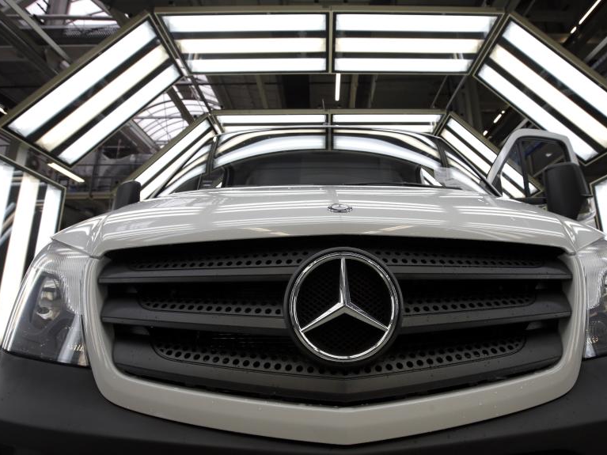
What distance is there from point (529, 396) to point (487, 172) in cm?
172

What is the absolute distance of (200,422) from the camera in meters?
0.99

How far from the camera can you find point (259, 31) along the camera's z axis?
3.97 metres

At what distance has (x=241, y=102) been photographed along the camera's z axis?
35.6ft

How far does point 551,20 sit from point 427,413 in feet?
29.4

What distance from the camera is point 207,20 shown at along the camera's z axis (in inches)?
153

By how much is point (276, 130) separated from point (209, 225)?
5.30ft

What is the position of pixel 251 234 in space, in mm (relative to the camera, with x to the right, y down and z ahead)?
(-142, 20, 1132)

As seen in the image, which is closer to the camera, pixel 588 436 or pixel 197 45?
pixel 588 436

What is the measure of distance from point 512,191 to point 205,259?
2718mm

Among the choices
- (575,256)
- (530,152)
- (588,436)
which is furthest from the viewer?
(530,152)

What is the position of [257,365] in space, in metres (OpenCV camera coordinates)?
(-0.12, 0.36, 1.05)

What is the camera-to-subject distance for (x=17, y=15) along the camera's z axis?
25.5 ft

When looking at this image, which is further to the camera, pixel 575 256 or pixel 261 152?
pixel 261 152

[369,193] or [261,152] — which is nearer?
[369,193]

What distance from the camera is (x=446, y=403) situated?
3.23 ft

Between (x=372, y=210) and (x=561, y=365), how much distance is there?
26.8 inches

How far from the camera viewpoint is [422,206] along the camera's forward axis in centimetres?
130

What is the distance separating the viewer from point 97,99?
166 inches

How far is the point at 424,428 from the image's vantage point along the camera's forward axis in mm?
954

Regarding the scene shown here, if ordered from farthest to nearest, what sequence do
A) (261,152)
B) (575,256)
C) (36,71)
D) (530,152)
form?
(36,71), (530,152), (261,152), (575,256)

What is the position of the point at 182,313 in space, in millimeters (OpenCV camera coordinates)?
(-331, 237, 1139)

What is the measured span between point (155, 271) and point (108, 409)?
366 millimetres
